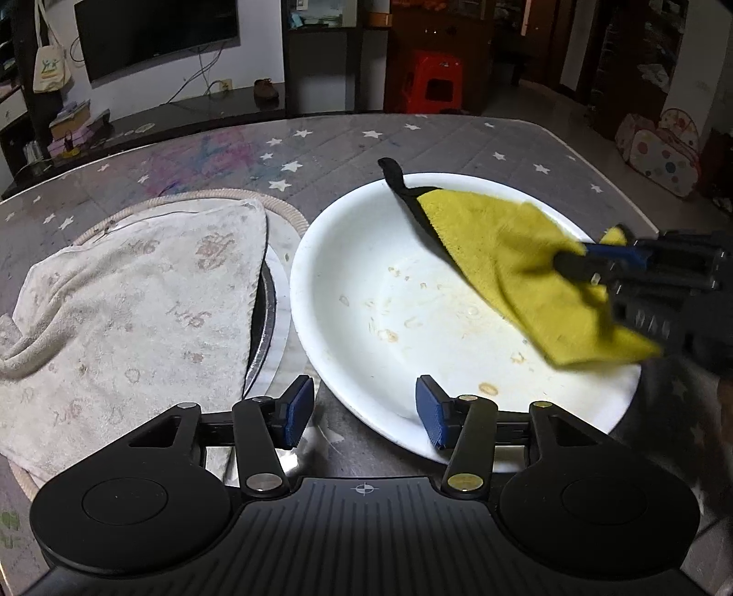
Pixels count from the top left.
i need the depth for the white bowl located at (348, 257)
Measure in mm. Leave out the unit. -> 226
How far away does the round woven mat located at (284, 211) sit from the point where this was shot? Measure in mm. Leave out the unit. -> 293
Where along the depth axis is the yellow cloth located at (513, 262), counting from the camera? Measure in mm. Leave out the unit. -> 205
does the red plastic stool located at (433, 83) sit closer to the lens than the spot at pixel (537, 30) does
Yes or no? -> Yes.
Estimate depth: the spot at pixel (216, 100). Measure in mm. Leave out the unit. -> 1658
How much distance separates the camera from the spot at pixel (352, 307)? Measure in mm. Leave out the unit. -> 207
Quick sanity check: the spot at pixel (324, 143) more than 200 mm out from the camera? Yes or no? -> Yes.
Which one is less deep in the scene, the spot at pixel (393, 125) or the spot at pixel (227, 337)? -> spot at pixel (227, 337)
